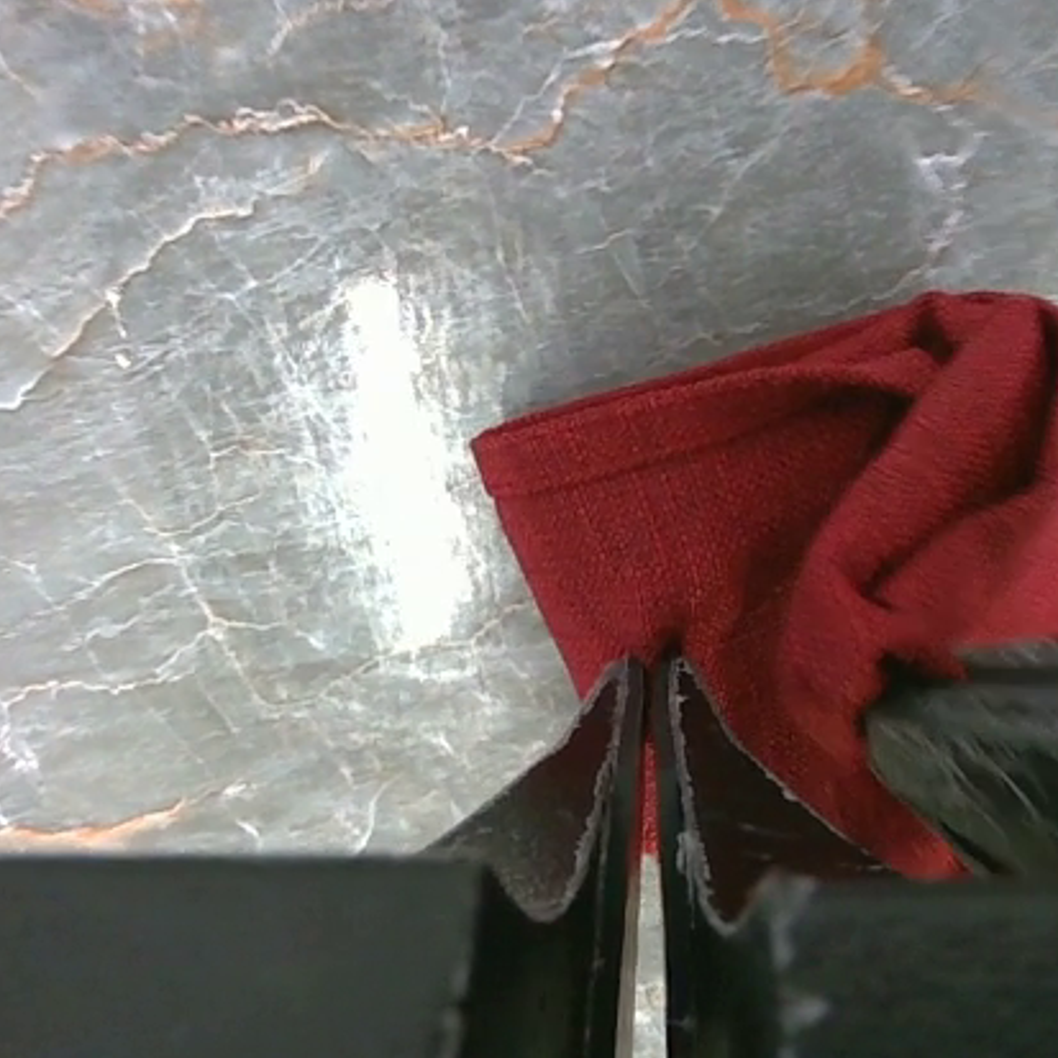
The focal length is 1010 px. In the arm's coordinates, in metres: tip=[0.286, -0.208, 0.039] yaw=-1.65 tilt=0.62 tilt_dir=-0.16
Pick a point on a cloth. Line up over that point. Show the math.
Cloth: pixel (654, 536)
Where the gripper would land: (641, 628)
Error right in the picture ≈ 0.001 m
Error up in the picture ≈ 0.021 m
Picture right, in the arm's axes = (cos(yaw), sin(yaw)) = (cos(-1.65), sin(-1.65)) = (-0.079, -0.997)
Picture up, in the arm's axes = (-sin(yaw), cos(yaw)) = (0.997, -0.079)
Move = error right × picture right + error up × picture up = 0.001 × (-0.079, -0.997) + 0.021 × (0.997, -0.079) = (0.021, -0.003) m
Goal = tip + move = (0.286, -0.208) + (0.021, -0.003) = (0.307, -0.211) m
Length of the move = √(0.021² + (-0.003)²) = 0.021 m
Already lined up (within 0.02 m)? 0.021 ≥ 0.02, so no
